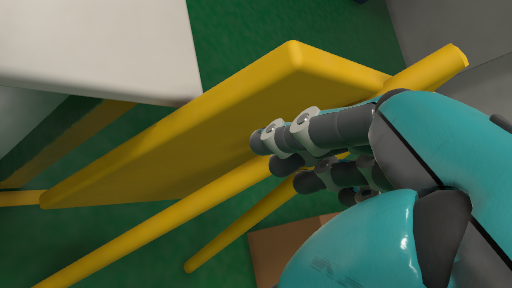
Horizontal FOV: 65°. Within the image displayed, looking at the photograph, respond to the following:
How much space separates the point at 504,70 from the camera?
12.242ft

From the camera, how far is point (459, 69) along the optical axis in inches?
22.77

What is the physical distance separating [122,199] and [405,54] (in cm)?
346.8

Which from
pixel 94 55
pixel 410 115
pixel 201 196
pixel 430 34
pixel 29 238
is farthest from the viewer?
pixel 430 34

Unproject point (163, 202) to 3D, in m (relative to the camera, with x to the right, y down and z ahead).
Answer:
(-0.328, 0.207, 1.431)

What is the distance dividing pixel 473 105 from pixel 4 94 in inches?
154.95

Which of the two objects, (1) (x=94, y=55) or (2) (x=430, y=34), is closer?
(1) (x=94, y=55)

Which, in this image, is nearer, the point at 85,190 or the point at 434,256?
the point at 434,256

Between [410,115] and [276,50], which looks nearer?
[410,115]

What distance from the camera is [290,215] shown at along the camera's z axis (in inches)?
75.37

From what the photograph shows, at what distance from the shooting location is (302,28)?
2587 mm

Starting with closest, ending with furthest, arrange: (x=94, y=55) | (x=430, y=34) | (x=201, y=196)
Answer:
(x=94, y=55)
(x=201, y=196)
(x=430, y=34)

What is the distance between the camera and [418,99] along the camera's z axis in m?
0.078

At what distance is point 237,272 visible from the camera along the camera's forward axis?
1574mm

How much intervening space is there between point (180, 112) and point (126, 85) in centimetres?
8.8

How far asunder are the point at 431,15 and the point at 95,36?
380.1 cm

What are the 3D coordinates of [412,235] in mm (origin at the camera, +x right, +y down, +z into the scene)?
(21, 12, 54)

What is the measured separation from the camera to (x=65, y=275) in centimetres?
89.7

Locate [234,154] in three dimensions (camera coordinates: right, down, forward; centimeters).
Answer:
(-4.3, 2.1, 81.4)

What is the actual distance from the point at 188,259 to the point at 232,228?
408mm

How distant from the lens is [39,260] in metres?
1.092

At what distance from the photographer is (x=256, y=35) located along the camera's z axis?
218.5 cm

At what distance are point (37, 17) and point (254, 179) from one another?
1.325ft
